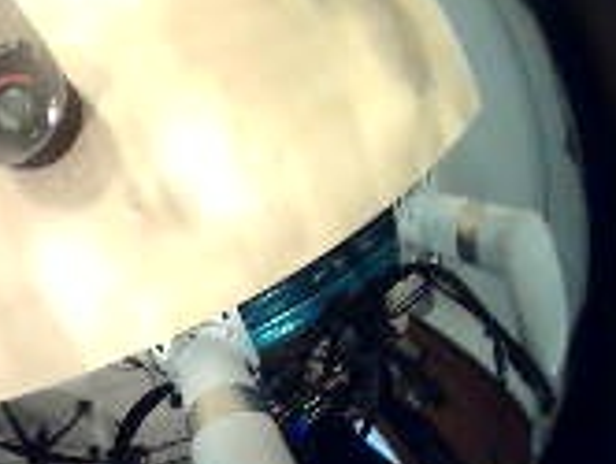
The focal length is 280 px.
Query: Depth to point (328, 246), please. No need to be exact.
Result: 42 centimetres
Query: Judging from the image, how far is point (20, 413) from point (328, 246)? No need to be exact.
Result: 156 centimetres
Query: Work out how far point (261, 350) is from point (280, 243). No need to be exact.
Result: 21 centimetres
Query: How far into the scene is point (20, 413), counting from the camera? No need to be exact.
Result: 69 centimetres
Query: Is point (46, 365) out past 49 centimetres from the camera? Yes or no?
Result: no
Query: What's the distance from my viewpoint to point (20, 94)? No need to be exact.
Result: 8 centimetres
